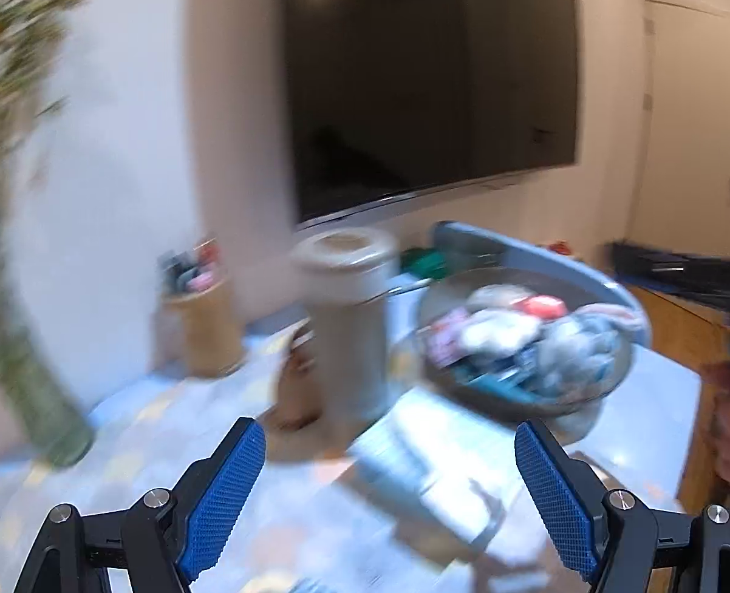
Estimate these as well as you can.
distance camera the spot at x=117, y=258
Answer in inches. Roughly is fine. Return JSON.
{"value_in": 15}
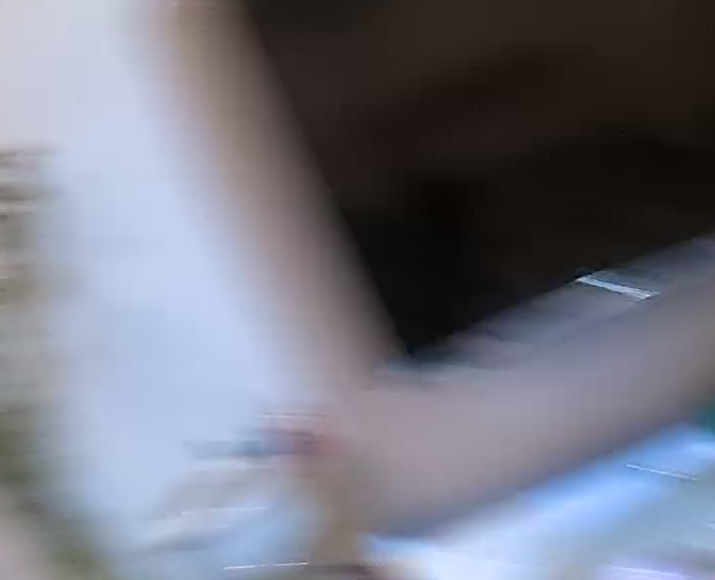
distance camera the spot at x=520, y=86
Answer in inches. Roughly is fine. Return JSON.
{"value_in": 15}
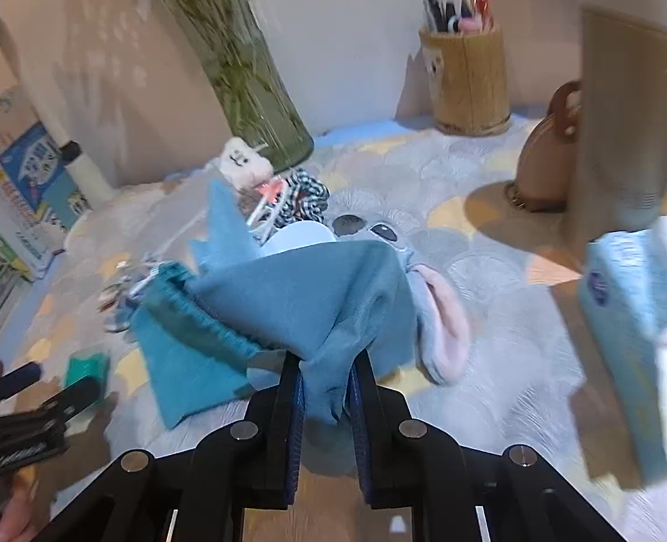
distance camera the spot at x=167, y=188
Answer in inches. Roughly is fine. Return JSON.
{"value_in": 18}
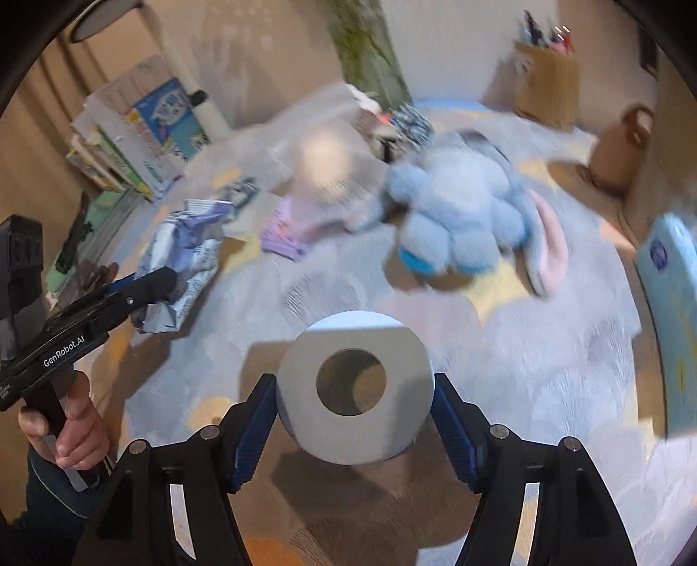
distance camera the spot at x=149, y=305
Answer in inches. Roughly is fine. Return JSON.
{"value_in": 6}
